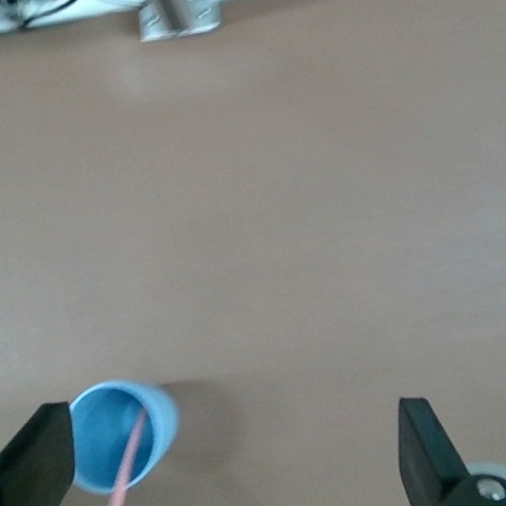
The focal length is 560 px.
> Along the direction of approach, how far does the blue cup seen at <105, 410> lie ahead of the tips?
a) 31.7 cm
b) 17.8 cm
a
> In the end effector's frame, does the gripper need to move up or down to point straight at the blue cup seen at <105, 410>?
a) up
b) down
b
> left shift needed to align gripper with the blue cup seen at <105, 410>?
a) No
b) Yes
b
